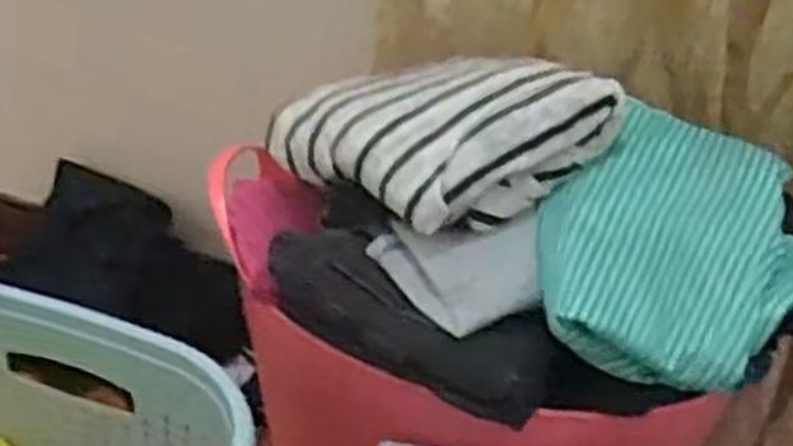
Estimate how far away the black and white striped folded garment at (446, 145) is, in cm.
78.5
